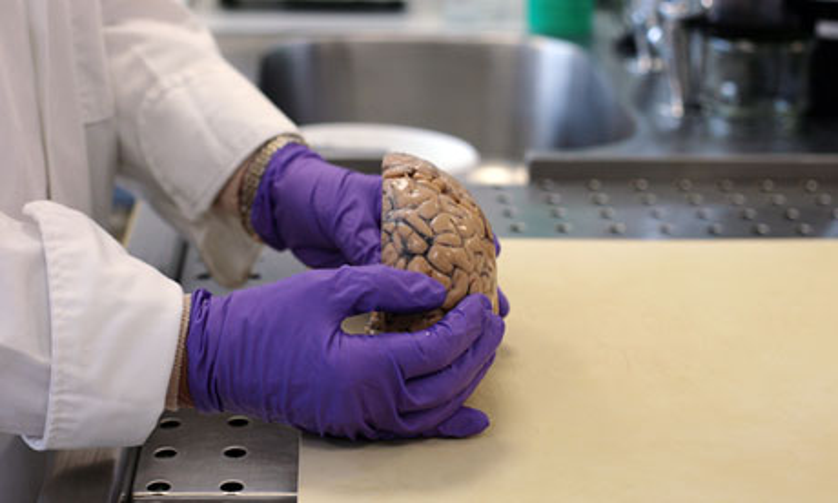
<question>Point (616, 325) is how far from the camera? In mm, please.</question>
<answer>1138 mm.</answer>
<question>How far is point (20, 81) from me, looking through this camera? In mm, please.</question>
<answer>1082 mm.</answer>
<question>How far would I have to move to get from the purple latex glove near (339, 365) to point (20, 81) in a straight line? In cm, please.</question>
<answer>30.9 cm.</answer>
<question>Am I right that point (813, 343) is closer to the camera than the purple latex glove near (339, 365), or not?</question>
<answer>No.</answer>
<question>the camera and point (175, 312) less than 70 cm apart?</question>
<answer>No.</answer>
